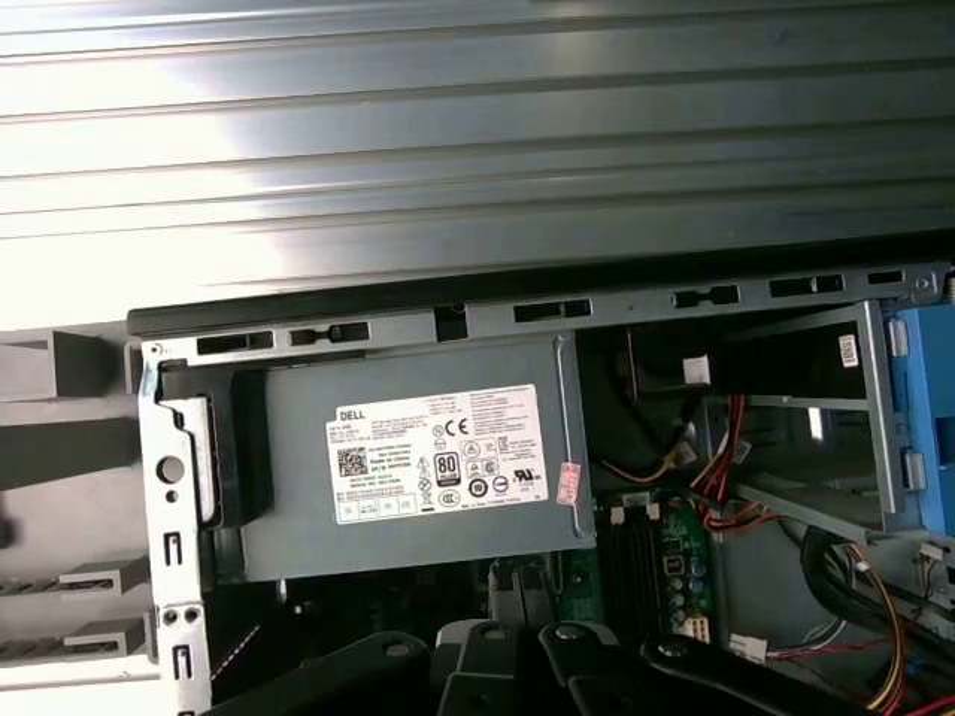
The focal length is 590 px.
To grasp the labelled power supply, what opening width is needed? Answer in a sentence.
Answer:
The real-world width of the labelled power supply is close to 7.7 cm.
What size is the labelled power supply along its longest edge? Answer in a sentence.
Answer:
The estimated length of the labelled power supply is 11.3 cm.
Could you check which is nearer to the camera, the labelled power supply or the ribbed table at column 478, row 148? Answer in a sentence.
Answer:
Between the labelled power supply and the ribbed table, the one that comes first in depth is the labelled power supply.
